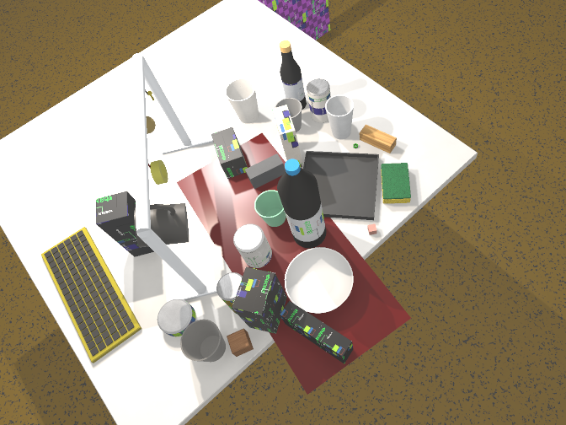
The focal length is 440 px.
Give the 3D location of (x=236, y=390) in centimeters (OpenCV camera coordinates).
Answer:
(-17.9, 68.9, 174.0)

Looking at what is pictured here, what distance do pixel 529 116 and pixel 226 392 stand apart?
190.1cm

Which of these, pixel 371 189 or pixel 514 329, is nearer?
pixel 371 189

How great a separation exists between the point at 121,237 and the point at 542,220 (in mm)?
1692

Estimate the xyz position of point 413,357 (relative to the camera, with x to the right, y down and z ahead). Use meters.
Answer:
(0.507, 0.563, 1.677)

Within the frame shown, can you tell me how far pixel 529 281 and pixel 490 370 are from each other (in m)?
0.41

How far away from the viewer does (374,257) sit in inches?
74.83

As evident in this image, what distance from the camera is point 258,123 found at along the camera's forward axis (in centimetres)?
136.9

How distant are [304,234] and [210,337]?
33.2cm

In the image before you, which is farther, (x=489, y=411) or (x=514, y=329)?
(x=514, y=329)

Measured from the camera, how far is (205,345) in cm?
106.1

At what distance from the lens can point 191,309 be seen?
3.550 ft

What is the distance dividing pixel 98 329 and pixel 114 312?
0.168 feet

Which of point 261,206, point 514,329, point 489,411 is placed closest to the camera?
point 261,206

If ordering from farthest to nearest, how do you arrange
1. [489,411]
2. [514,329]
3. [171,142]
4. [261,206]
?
[514,329] → [489,411] → [171,142] → [261,206]

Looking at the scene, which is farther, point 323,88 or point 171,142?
point 171,142

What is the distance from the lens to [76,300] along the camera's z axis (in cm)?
116.2

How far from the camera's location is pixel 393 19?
2.60 m

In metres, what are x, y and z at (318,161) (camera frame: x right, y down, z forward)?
(0.103, -0.146, 1.259)

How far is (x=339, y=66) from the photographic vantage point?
1432mm

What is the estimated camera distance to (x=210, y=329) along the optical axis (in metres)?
1.04

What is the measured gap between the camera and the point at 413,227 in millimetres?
1937
